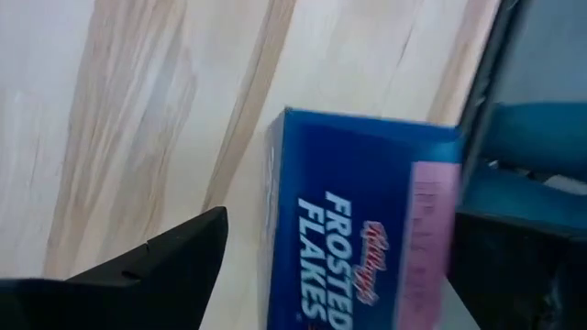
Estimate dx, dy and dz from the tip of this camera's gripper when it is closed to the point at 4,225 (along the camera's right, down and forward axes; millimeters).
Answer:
(-176, 13, 57)

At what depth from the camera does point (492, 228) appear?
0.074 meters

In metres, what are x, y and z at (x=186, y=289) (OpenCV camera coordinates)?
(-0.029, 0.032, 0.078)

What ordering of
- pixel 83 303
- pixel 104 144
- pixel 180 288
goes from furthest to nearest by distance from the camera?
pixel 104 144, pixel 180 288, pixel 83 303

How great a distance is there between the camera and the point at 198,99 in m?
0.191

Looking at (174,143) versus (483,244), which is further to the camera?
(174,143)

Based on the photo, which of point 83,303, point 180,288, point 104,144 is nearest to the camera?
point 83,303

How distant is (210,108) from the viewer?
7.64 inches

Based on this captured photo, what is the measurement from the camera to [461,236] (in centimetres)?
8.2

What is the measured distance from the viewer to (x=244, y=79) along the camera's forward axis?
198mm

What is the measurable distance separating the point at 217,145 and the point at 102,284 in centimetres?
15.0

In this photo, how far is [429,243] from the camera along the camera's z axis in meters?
0.083

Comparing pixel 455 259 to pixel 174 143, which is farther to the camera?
pixel 174 143

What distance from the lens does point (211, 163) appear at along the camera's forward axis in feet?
0.653

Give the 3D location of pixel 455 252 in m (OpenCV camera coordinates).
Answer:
(0.046, 0.024, 0.085)

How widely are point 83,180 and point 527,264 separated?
0.692 feet

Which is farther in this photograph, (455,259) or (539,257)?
(455,259)

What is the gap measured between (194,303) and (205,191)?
0.124m

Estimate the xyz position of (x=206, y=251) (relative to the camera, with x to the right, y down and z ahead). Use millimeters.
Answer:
(-27, 26, 91)

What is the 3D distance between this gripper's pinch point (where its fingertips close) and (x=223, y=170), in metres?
0.111

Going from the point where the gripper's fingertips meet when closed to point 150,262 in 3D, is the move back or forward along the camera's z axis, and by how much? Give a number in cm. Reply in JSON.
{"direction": "back", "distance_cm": 4.3}

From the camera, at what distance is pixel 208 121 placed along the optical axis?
19.5 cm

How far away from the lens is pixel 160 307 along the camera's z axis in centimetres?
6.7

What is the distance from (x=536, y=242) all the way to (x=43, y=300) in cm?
9.1

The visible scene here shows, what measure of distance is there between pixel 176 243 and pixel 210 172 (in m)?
0.126

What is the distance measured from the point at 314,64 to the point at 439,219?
0.158 m

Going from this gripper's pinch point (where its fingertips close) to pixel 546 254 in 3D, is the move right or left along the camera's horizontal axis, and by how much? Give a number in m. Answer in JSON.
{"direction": "right", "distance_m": 0.041}
